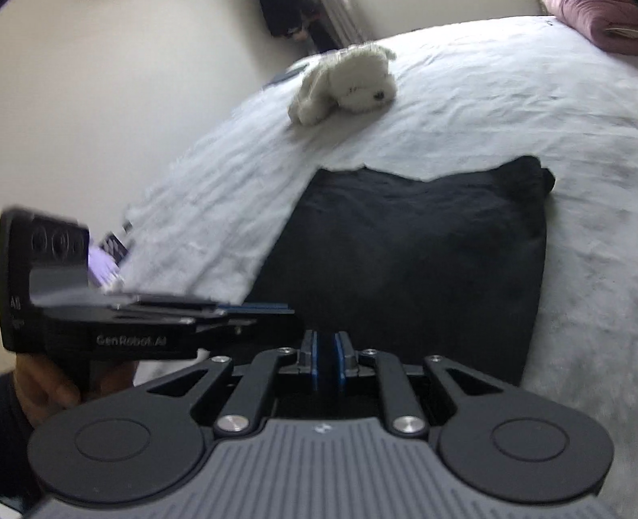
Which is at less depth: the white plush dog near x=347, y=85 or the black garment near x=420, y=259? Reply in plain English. Depth-wise, of the white plush dog near x=347, y=85 and the black garment near x=420, y=259, the nearer is the black garment.
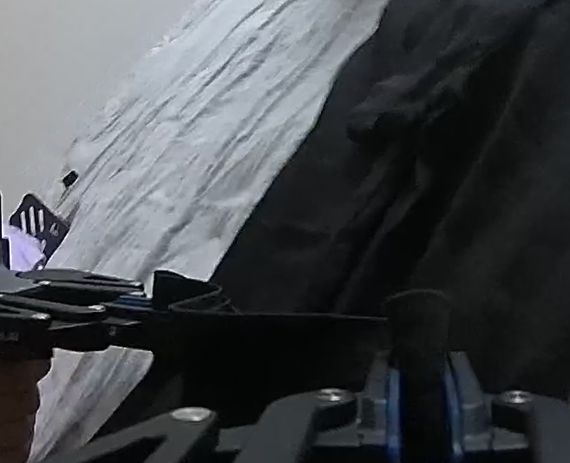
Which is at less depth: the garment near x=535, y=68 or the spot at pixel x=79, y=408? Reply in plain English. Depth-wise, of the garment near x=535, y=68 and the spot at pixel x=79, y=408, the nearer is the garment near x=535, y=68.
